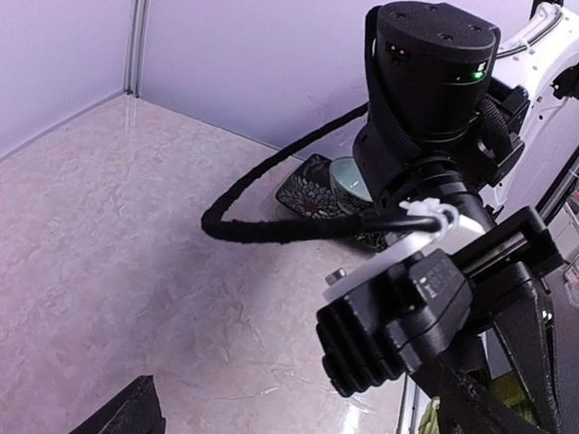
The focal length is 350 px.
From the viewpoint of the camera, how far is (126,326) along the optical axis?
34.0 cm

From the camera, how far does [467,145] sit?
0.183 meters

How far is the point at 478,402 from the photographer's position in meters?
0.069

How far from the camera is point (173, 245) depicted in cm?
44.5

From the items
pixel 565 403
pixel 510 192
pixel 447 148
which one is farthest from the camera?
pixel 510 192

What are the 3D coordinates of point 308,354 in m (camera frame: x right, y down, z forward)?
(0.021, 0.155, 0.376)

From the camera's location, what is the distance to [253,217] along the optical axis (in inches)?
20.78

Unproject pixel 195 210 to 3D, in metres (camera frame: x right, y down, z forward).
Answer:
(-0.138, -0.010, 0.507)

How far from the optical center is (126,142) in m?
0.588

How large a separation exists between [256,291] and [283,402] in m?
0.145

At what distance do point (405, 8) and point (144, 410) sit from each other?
0.187 meters

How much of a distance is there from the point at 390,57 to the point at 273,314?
33.2cm

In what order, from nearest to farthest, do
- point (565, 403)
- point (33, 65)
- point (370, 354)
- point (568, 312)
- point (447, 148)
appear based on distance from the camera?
1. point (370, 354)
2. point (447, 148)
3. point (565, 403)
4. point (33, 65)
5. point (568, 312)

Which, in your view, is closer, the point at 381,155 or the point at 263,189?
the point at 381,155

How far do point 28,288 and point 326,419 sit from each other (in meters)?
0.367

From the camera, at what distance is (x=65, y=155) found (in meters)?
0.520

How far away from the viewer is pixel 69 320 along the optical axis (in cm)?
32.1

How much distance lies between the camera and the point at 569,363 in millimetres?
444

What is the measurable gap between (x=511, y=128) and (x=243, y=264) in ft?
1.157

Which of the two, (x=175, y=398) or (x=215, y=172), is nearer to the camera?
(x=175, y=398)

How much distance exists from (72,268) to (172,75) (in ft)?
1.830

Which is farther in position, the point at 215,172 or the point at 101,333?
the point at 215,172

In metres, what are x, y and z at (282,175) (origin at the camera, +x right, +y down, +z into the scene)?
(-0.013, -0.074, 0.631)
